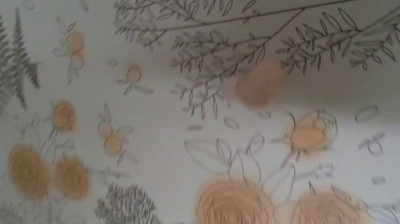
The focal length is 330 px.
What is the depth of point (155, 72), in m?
0.165
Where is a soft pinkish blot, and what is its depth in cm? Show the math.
Pixel: (260, 84)
Edge pixels: (242, 103), (281, 64)
Size in pixels = sqrt((281 - 242)^2 + (103 - 64)^2) = 55 px
True size: about 2.3 cm
Depth = focal length * true size / size in pixels = 330 * 2.3 / 55 = 13.8 cm
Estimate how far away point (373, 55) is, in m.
0.122
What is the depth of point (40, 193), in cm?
22.5
